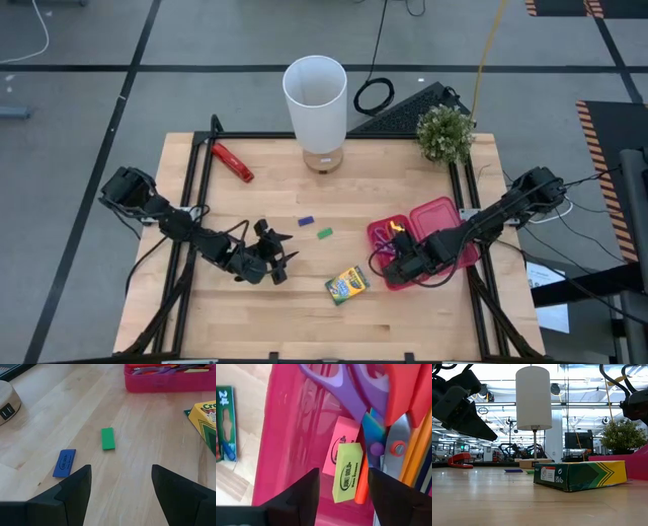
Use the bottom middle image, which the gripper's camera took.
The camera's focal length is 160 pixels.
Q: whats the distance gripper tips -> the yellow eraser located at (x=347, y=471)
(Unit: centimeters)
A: Something like 1.3 centimeters.
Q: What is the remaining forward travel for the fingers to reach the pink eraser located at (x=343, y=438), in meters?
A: Still 0.025 meters.
